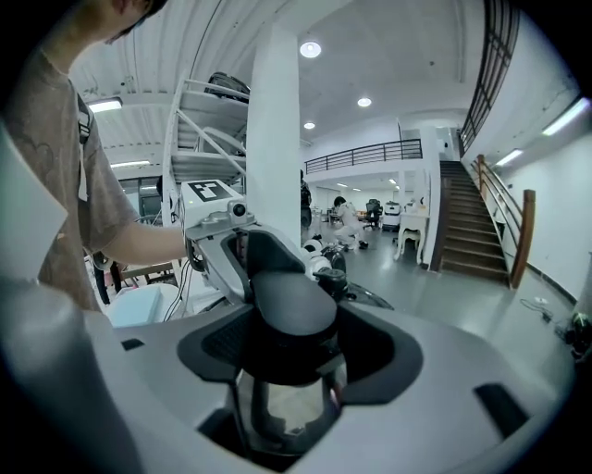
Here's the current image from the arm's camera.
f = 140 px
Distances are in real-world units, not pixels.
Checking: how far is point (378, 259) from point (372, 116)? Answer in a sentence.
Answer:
The estimated distance from point (372, 116) to point (378, 259) is 647 cm.
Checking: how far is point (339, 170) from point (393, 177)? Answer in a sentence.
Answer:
The estimated distance from point (393, 177) to point (339, 170) is 252 cm.
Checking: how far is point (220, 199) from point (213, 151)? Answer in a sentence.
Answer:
The estimated distance from point (213, 151) to point (220, 199) is 87 cm.
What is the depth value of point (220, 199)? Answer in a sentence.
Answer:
From the viewpoint of this photo, point (220, 199) is 17 cm away.
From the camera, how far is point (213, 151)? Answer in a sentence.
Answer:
Point (213, 151) appears at a camera distance of 74 cm.
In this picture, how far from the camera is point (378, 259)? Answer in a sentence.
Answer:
Point (378, 259) appears at a camera distance of 211 cm.
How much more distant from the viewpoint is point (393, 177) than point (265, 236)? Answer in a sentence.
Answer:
Relative to point (265, 236), point (393, 177) is further back by 489 cm.
